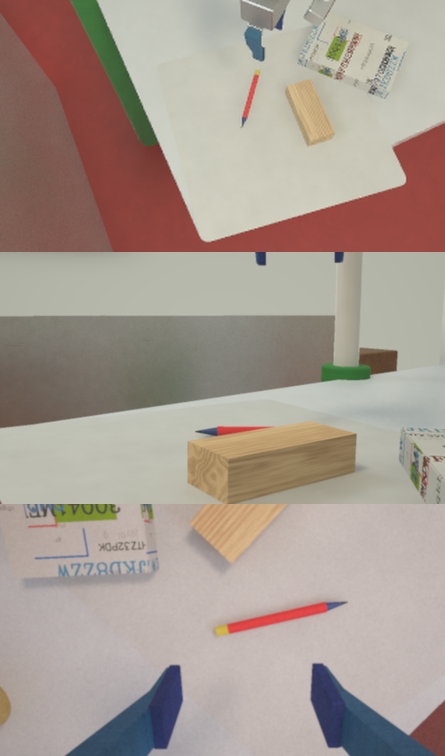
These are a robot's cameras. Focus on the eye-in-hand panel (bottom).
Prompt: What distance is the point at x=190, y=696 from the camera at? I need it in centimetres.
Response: 34.5cm

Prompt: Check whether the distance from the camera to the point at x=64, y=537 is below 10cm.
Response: no

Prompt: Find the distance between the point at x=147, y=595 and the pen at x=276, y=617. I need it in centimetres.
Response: 13.2cm

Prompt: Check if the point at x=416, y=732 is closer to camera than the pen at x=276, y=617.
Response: no

